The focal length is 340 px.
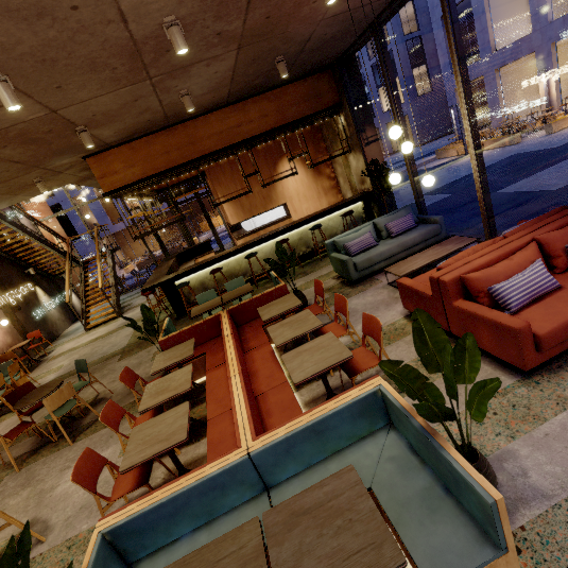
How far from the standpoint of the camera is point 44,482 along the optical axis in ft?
15.6

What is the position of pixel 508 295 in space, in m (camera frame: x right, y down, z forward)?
(2.30, 0.12, 3.39)

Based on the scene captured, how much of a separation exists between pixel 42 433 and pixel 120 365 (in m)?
2.00

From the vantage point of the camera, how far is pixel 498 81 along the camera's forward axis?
23.1 metres

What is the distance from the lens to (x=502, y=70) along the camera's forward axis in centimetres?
2301

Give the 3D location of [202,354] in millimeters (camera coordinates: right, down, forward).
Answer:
(-1333, 1158, 5630)

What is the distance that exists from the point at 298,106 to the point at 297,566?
9.72 metres

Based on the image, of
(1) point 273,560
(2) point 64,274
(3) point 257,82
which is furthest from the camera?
(2) point 64,274

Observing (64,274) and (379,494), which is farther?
(64,274)

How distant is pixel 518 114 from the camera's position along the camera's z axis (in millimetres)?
23991

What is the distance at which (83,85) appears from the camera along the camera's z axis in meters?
4.84

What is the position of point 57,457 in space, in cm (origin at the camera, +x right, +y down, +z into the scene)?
(-342, 264, 526)

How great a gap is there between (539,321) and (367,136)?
25.2 feet

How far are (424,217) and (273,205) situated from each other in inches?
218

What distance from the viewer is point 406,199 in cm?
1498

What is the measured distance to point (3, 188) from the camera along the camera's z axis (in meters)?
8.38

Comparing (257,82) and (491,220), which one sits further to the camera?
(257,82)

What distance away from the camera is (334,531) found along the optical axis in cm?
180

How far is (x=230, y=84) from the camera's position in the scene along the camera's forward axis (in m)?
7.32

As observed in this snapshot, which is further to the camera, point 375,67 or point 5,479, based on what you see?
point 375,67

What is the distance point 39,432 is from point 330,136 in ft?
34.5

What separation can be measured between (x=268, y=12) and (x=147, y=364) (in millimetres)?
6650

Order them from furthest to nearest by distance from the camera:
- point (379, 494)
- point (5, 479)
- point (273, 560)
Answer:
1. point (5, 479)
2. point (379, 494)
3. point (273, 560)
